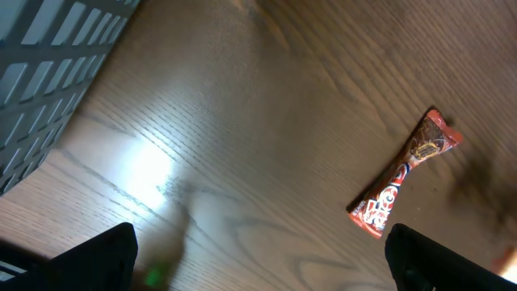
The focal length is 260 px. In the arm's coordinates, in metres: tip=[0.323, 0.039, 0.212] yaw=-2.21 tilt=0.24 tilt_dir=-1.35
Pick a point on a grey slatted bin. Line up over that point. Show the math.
Grey slatted bin: at (60, 33)
Going straight down, the gripper lands at: (229, 122)
Gap right in the image ≈ -0.102 m
Gap up in the image ≈ 0.079 m
Image right, in the arm's axes = (cos(yaw), sin(yaw)) = (cos(-2.21), sin(-2.21)) = (-0.597, -0.803)
Image up, in the arm's axes = (-sin(yaw), cos(yaw)) = (0.803, -0.597)
Move = gap right × image right + gap up × image up = -0.102 × (-0.597, -0.803) + 0.079 × (0.803, -0.597) = (0.124, 0.035) m
New position = tip + move = (0.323, 0.039) + (0.124, 0.035) = (0.447, 0.074) m
Length of the move = √(0.124² + 0.035²) = 0.129 m
Lined up before the move (within 0.02 m)? 0.129 ≥ 0.02, so no
